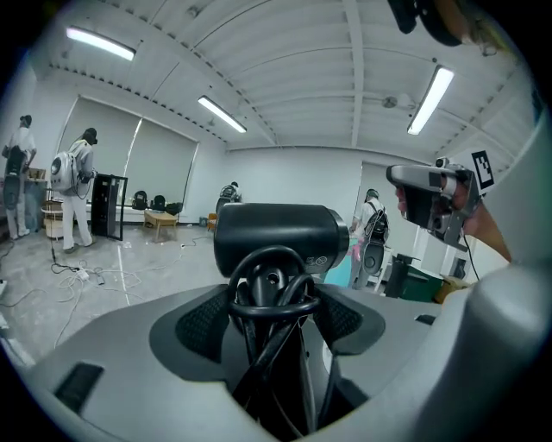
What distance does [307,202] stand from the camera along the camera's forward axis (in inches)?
127.74

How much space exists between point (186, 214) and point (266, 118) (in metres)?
3.744

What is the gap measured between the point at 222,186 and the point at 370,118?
4.704m

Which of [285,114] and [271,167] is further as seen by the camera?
[271,167]

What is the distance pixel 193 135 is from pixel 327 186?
4.244 metres

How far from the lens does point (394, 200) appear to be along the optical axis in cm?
252.2

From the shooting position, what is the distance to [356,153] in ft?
8.992

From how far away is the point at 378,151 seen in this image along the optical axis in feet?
7.838

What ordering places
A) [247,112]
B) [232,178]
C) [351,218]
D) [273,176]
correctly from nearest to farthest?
[247,112]
[351,218]
[273,176]
[232,178]

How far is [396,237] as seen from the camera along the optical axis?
2.427 metres

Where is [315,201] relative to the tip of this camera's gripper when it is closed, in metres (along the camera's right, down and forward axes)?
(0.985, -0.545, 3.053)

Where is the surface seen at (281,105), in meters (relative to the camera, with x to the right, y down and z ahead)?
(0.119, -2.280, 2.072)

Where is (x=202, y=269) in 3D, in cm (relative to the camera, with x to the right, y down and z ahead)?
(-111.3, 74.0, 176.1)

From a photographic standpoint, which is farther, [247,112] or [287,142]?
[287,142]

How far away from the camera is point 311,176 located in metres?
3.214

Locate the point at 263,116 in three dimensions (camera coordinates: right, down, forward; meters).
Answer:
(-0.278, -2.407, 2.529)

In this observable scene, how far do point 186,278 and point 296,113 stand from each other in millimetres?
3477

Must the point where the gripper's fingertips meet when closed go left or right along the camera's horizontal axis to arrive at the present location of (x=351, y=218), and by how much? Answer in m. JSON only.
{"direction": "right", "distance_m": 1.759}

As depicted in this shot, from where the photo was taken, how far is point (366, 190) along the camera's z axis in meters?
2.776

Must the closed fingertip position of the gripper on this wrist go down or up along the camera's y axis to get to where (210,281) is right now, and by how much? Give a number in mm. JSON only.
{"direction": "down", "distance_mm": 761}

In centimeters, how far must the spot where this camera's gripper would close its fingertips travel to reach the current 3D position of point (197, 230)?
425.1

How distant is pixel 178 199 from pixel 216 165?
1.836 m

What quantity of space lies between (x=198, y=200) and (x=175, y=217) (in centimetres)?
192.8

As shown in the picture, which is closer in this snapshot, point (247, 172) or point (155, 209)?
point (155, 209)

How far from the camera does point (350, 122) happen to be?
2040 mm

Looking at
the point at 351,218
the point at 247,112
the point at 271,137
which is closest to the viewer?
the point at 247,112

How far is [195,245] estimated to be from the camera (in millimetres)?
2540
